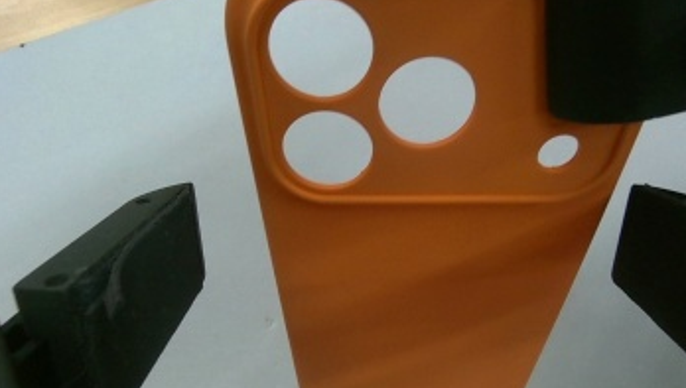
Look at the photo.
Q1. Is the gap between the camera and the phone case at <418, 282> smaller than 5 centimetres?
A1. no

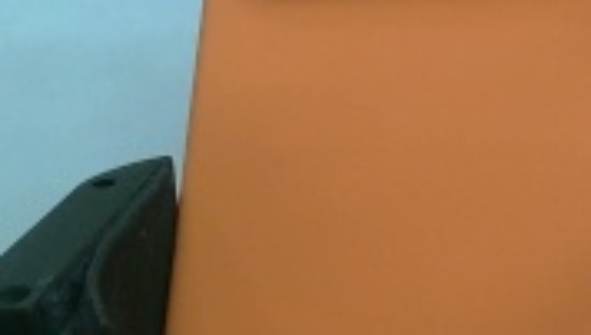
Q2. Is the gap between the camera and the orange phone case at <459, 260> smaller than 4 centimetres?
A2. no

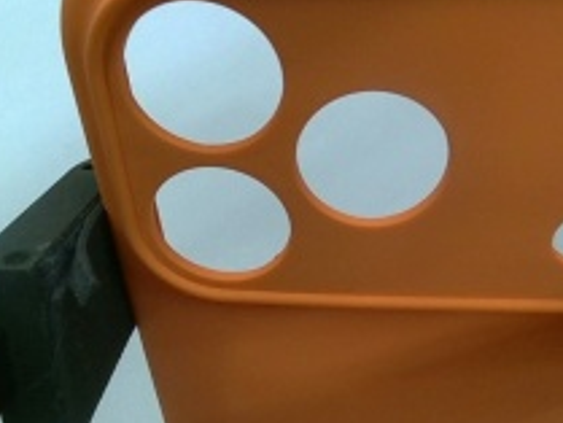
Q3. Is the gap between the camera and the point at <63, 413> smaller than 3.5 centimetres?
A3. no

